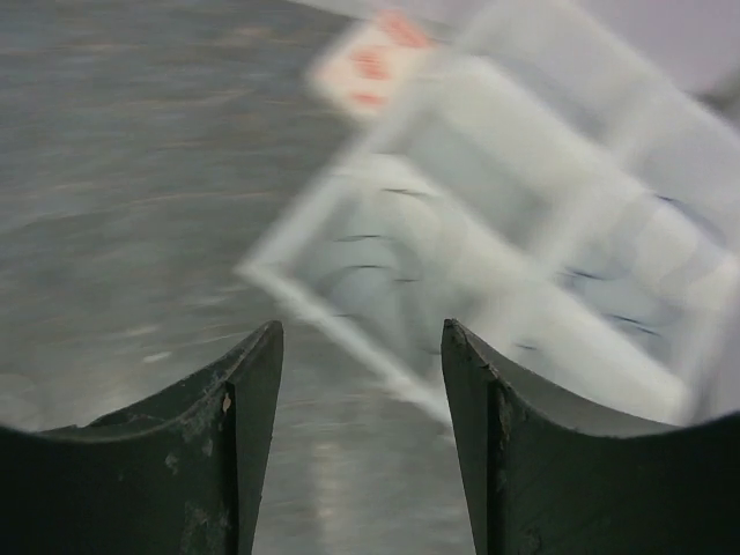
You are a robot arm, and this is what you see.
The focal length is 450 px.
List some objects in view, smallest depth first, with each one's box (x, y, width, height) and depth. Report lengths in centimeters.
white and red card: [309, 10, 125, 111]; 40.1 cm
white compartment tray: [239, 50, 501, 373]; 41.7 cm

